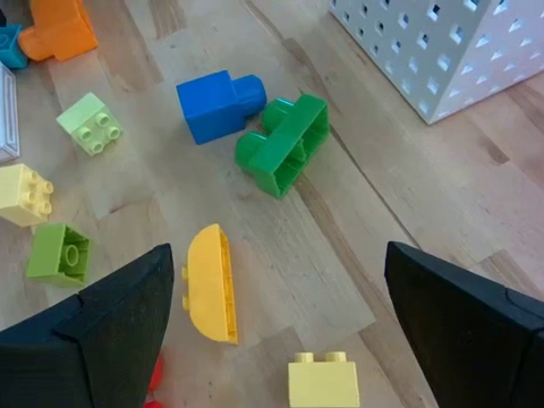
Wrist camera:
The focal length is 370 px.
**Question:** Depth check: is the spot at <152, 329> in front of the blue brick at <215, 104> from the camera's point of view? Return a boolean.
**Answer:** true

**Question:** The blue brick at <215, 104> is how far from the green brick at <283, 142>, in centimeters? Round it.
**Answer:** roughly 6 cm

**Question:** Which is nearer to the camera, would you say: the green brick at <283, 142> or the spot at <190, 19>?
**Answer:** the green brick at <283, 142>

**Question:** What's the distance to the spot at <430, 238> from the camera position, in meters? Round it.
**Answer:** roughly 0.23 m

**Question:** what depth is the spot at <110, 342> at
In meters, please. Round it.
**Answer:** roughly 0.07 m

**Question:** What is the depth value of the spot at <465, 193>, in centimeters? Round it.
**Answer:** roughly 24 cm

